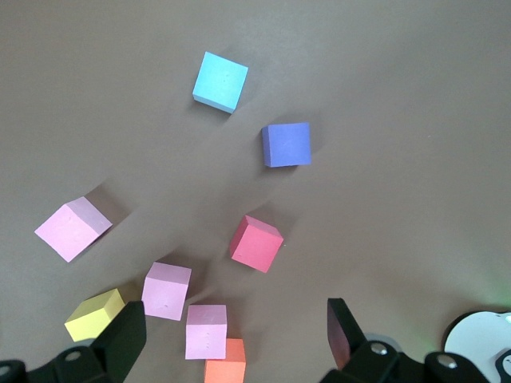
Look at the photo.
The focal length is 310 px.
Q1. Tell me if the orange block seen at <227, 370> is further right than the fingers. Reply YES or NO.
A1. NO.

Q2. From fingertips to the yellow cube, what's the distance? Give it in centimetres. Leave out the unit.
A2. 37

Q3. Should you shift left or right to be lined up with the pink block seen at <77, 223>?
A3. left

Q4. Give me the depth of the orange block seen at <227, 370>. Give it in centimetres. Leave out the unit.
A4. 49

Q5. The pink block seen at <77, 223> — how far ahead of the fingertips along the approach axis? Give it in centimetres. Leave out the unit.
A5. 26

Q6. To center the gripper's aim on the orange block seen at <227, 370>, which vertical direction in the camera picture?
A6. down

